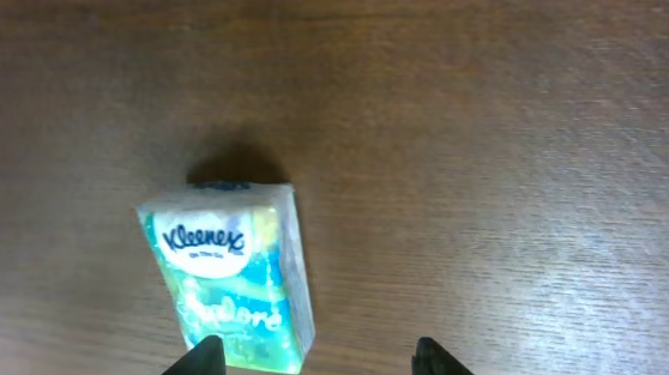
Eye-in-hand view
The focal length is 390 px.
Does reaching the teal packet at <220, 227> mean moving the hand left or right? Left
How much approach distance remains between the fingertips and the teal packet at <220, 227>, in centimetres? Approx. 4.2 cm
